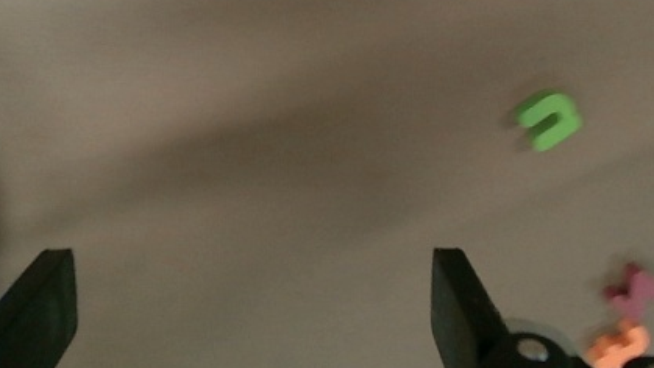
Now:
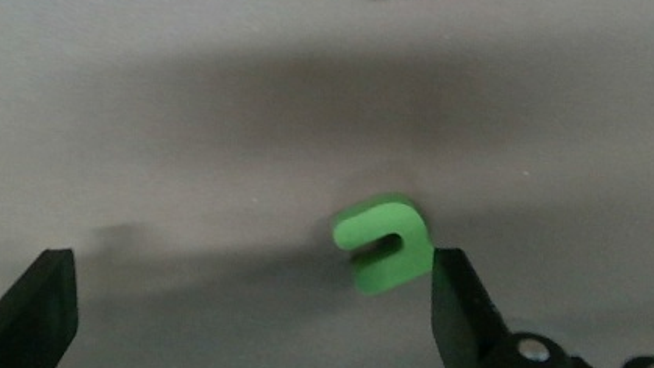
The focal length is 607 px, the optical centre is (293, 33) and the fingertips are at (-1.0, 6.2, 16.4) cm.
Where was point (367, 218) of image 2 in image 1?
[538, 106]
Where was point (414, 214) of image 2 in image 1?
[567, 98]
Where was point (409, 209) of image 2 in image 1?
[564, 96]
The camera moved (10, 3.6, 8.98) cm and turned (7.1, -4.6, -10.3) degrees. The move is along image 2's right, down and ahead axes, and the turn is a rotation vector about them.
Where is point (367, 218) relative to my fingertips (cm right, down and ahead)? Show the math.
Match in image 1: (538, 106)
Lens distortion: small
With the camera's turn undone = (538, 106) rotated by (-7.1, 4.6, 10.3) degrees = (579, 238)
Parallax in x = 579 - 367 = 212 px
Pixels from centre = 579 - 293 = 286 px
Depth = (focal length · move right - pixels from centre · move ahead) / parallax = (607 · 10 - 286 · 8.98) / 212 = (6070 - 2568.28) / 212 = 3501.72 / 212 = 16.5 cm
Right of the camera = (x - centre x) · depth / focal length = (367 - 293) · 16.5 / 607 = 2.0 cm
Down from the camera = (y - centre y) · depth / focal length = (218 - 33) · 16.5 / 607 = 5.0 cm
Offset = (right, down, depth) - fingertips = (2.0, 5.0, 16.5) - (-1.0, 6.2, 16.4) = (3.0, -1.2, 0.1) cm
Between the fingers? maybe
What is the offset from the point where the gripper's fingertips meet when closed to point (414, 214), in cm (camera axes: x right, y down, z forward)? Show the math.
Match in image 1: (567, 98)
Lens distortion: small
With the camera's turn undone = (567, 98) rotated by (-7.1, 4.6, 10.3) degrees = (612, 236)
Parallax in x = 612 - 414 = 198 px
Pixels from centre = 612 - 293 = 319 px
Depth = (focal length · move right - pixels from centre · move ahead) / parallax = (607 · 10 - 319 · 8.98) / 198 = (6070 - 2864.62) / 198 = 3205.38 / 198 = 16.2 cm
Right of the camera = (x - centre x) · depth / focal length = (414 - 293) · 16.2 / 607 = 3.2 cm
Down from the camera = (y - centre y) · depth / focal length = (214 - 33) · 16.2 / 607 = 4.8 cm
Offset = (right, down, depth) - fingertips = (3.2, 4.8, 16.2) - (-1.0, 6.2, 16.4) = (4.2, -1.4, -0.2) cm
Between the fingers? maybe
